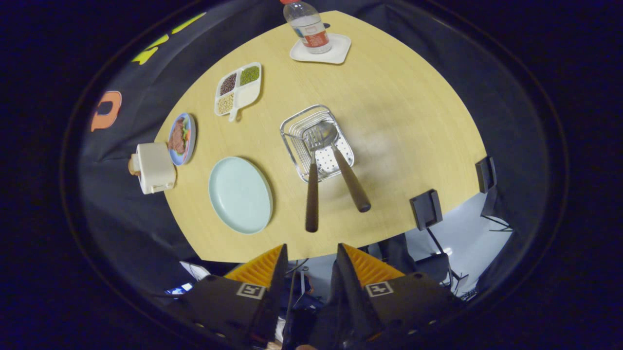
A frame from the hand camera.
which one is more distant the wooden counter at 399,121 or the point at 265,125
The point at 265,125.
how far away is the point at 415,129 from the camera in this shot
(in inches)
9.4 in.
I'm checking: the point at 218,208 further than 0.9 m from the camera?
No.
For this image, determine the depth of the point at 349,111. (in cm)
26.5 cm.
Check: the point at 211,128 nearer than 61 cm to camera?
Yes.
